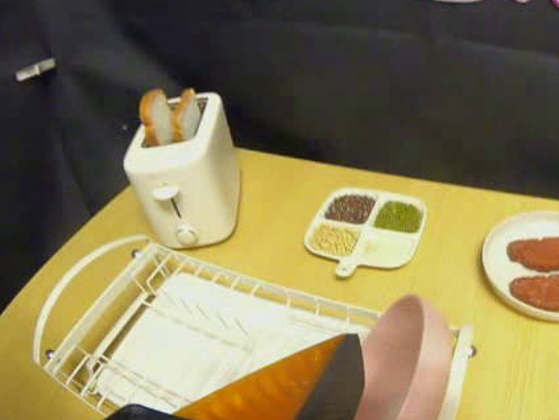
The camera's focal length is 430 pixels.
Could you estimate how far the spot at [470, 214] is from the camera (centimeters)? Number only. 58.2
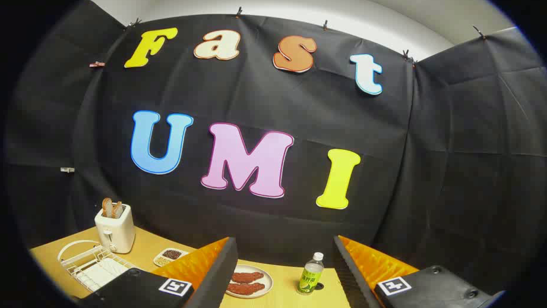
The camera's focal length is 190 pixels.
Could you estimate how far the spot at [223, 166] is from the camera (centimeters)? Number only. 79.0
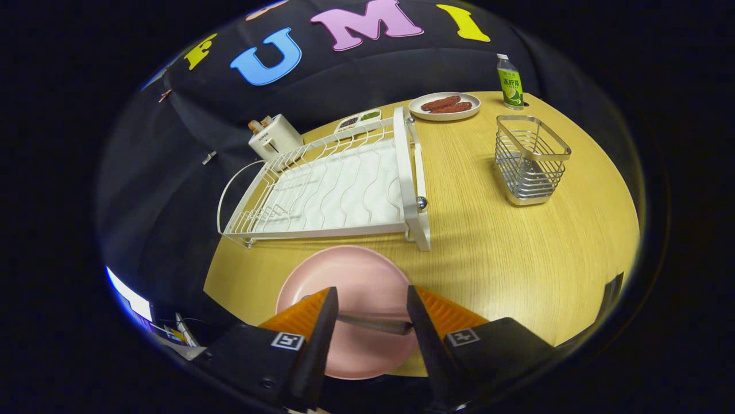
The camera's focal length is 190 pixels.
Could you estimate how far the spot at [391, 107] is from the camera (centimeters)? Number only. 53.3
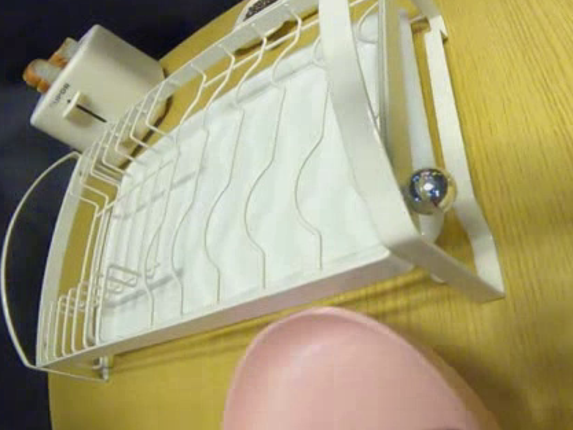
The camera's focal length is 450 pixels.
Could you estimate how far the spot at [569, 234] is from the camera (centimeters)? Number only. 17.4
